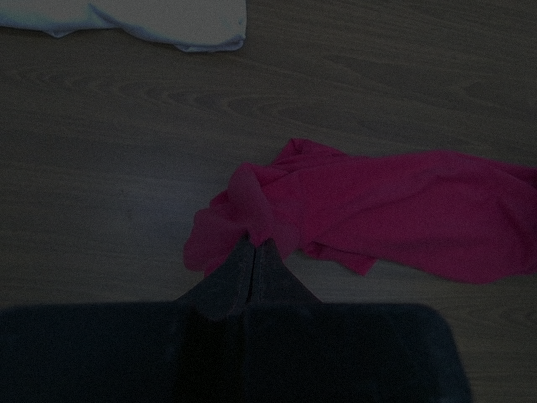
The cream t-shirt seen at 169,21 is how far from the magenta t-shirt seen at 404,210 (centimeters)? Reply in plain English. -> Best guess: 31.5 cm.
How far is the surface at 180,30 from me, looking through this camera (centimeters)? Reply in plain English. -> Maybe 33.6 cm.
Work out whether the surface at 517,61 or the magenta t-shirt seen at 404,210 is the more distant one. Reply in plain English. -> Probably the surface at 517,61.
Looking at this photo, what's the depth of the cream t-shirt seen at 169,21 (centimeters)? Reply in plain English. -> That's 33.4 cm.
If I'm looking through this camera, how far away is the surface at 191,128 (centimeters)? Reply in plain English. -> Maybe 34.5 cm.
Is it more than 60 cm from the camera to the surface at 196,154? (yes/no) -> no
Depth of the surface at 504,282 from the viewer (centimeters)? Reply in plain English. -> Its depth is about 40.1 cm.
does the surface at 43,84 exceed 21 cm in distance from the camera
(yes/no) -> yes
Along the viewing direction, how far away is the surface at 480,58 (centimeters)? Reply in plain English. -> It's about 42.5 cm away.
